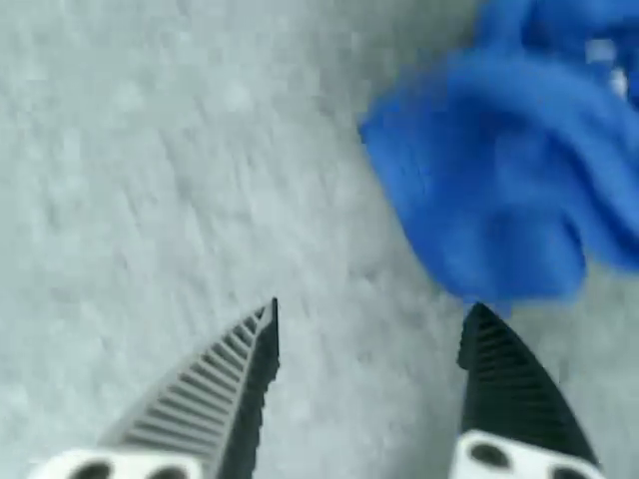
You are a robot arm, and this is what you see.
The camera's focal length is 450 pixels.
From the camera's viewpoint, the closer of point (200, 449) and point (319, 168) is point (200, 449).
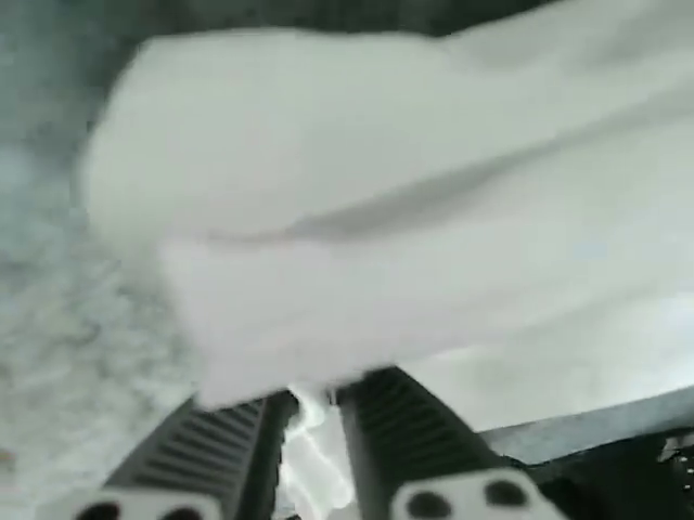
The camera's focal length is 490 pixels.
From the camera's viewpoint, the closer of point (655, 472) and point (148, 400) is point (148, 400).
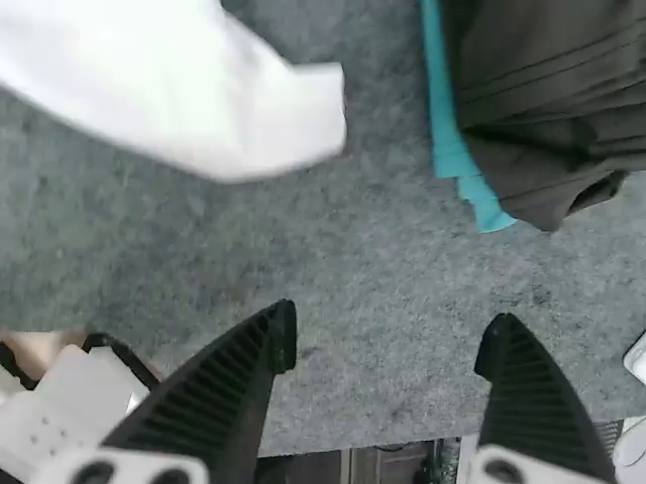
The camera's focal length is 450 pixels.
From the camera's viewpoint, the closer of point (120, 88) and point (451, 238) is point (120, 88).
